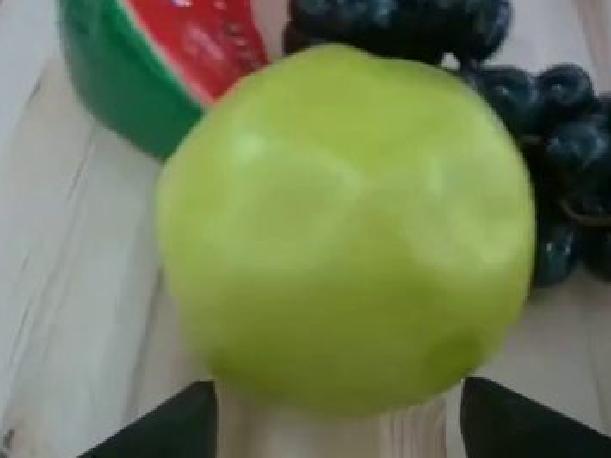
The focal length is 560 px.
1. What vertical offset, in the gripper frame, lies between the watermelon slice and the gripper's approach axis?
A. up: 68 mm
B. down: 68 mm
A
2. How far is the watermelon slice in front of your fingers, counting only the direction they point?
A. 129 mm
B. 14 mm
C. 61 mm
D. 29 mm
C
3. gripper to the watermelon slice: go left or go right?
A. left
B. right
A
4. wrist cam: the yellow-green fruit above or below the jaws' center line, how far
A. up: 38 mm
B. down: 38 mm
A
